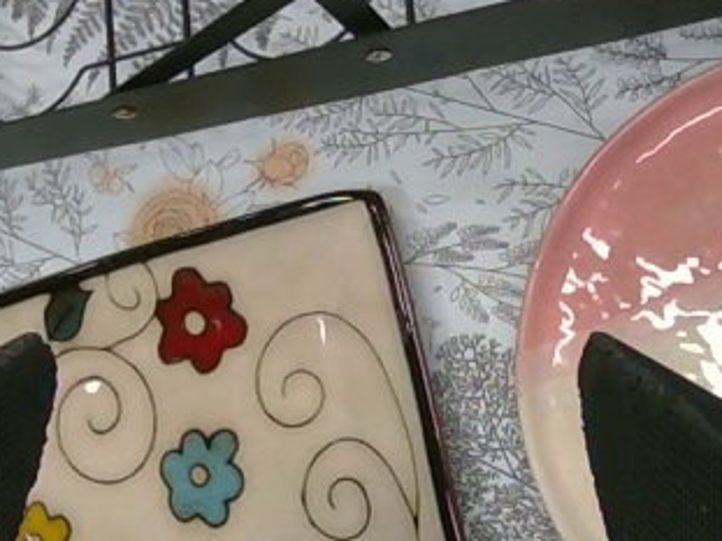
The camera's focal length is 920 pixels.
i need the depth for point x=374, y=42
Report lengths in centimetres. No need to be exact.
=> 29
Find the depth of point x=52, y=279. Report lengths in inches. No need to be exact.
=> 14
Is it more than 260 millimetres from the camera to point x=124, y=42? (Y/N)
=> Y
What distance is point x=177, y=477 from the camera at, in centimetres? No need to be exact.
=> 34
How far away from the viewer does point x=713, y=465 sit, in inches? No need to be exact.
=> 4
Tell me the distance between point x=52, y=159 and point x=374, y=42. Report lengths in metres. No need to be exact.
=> 0.16
